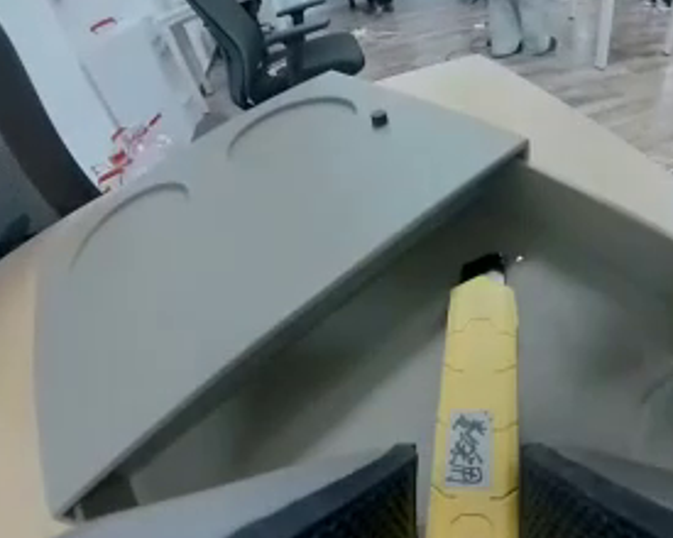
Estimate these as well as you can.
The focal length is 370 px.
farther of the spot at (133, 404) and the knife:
the spot at (133, 404)
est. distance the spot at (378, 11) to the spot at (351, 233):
452.0 cm
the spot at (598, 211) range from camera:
14.2 cm
